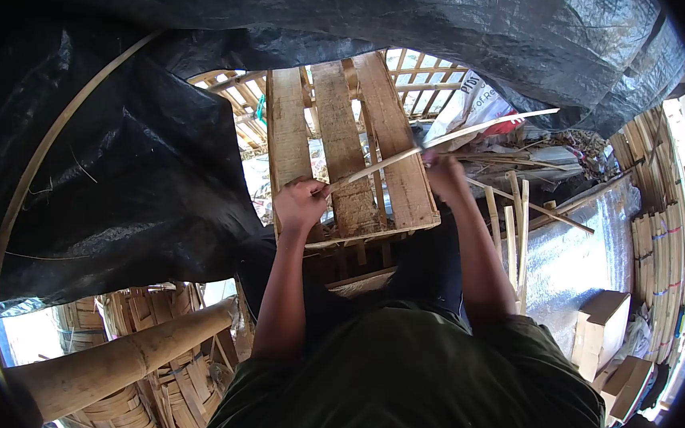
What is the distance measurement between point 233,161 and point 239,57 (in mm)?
407

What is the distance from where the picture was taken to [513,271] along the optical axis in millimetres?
599

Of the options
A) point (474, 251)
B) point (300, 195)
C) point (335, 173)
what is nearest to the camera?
point (474, 251)

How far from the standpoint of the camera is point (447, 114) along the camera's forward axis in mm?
965

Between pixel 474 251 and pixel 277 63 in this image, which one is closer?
pixel 474 251

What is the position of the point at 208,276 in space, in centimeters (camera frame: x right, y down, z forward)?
(-42.7, 19.9, 68.3)

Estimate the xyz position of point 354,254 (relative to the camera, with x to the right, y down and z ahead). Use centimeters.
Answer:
(3.6, 12.7, 76.4)

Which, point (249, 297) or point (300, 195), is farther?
point (249, 297)

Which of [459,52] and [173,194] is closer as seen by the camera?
[459,52]

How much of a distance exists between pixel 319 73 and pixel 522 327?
0.71 metres

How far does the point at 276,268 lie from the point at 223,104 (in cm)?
59.9

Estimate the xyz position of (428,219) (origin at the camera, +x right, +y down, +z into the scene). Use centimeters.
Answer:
(18.0, 1.2, 49.7)

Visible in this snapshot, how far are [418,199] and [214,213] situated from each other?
0.58m

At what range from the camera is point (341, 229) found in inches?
19.46

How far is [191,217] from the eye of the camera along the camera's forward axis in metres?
0.58

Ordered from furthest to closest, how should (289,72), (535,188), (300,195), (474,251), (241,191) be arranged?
(535,188), (241,191), (289,72), (300,195), (474,251)

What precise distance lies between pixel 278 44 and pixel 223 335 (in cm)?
88.0

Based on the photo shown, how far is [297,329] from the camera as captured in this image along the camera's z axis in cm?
36.8

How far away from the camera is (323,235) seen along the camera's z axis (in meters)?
0.49

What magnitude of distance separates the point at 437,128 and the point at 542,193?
949mm

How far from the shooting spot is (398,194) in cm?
50.8

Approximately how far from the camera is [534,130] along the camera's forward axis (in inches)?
49.96

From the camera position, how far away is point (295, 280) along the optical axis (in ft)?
1.37
